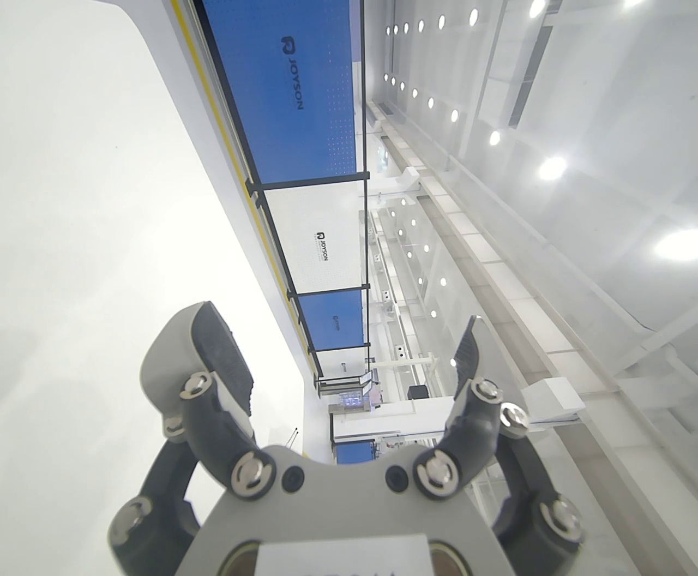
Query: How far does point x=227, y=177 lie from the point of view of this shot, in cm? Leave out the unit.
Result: 178.9
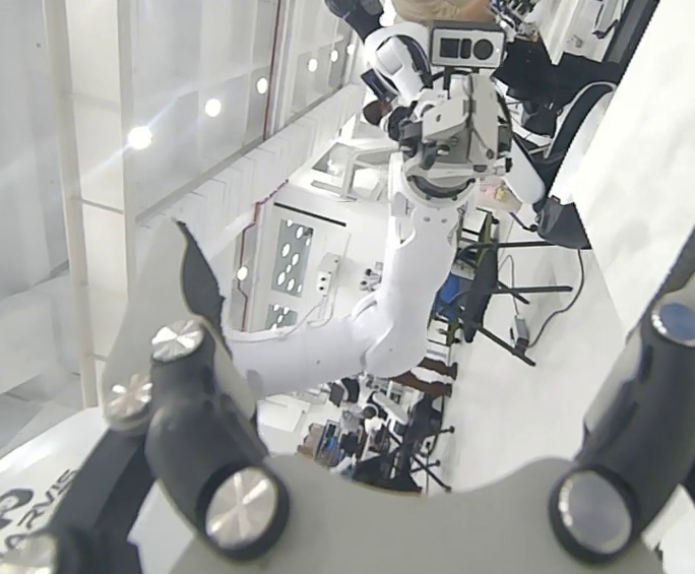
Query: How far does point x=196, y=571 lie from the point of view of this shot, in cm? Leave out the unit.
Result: 6.5
